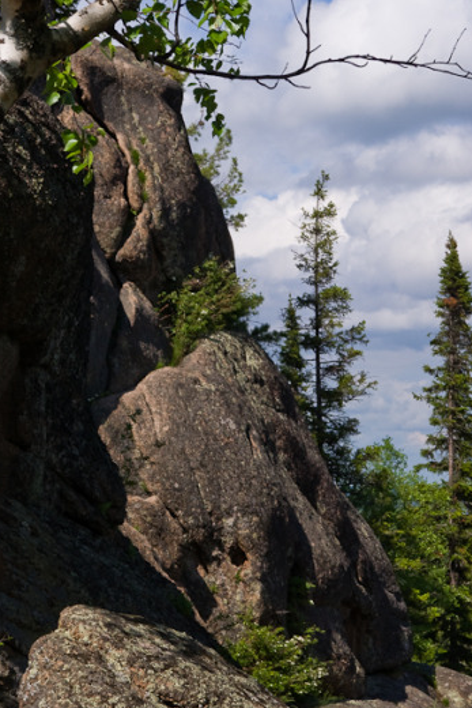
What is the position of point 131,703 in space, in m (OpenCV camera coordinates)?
(-0.72, 2.40, 6.20)

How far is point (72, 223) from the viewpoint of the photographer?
39.1 feet

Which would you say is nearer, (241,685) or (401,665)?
(241,685)

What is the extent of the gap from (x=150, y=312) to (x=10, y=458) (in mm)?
15298

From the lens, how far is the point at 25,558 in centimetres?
1101

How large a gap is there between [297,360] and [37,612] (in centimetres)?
2762

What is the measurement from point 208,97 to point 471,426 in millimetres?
38975

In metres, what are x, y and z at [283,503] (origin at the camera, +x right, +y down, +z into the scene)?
(1.18, 3.70, 22.43)

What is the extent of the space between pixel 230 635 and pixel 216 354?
7.65 m

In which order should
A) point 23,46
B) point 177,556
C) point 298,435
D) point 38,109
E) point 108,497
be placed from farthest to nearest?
point 298,435 → point 177,556 → point 108,497 → point 38,109 → point 23,46

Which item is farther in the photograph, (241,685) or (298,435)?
(298,435)

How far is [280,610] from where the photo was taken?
2106 centimetres

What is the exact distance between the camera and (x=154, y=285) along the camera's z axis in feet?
95.4

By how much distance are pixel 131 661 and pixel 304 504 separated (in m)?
18.1

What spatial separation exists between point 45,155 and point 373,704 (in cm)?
1717

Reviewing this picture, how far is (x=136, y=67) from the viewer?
30438mm

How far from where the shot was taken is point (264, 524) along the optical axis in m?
21.3

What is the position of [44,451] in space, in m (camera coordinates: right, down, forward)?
(-2.76, 1.40, 12.81)

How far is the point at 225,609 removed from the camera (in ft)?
66.2

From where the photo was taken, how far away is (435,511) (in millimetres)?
42647

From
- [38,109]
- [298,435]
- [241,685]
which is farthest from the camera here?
[298,435]

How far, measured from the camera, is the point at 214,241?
31754 millimetres

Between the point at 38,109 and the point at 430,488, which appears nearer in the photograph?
the point at 38,109
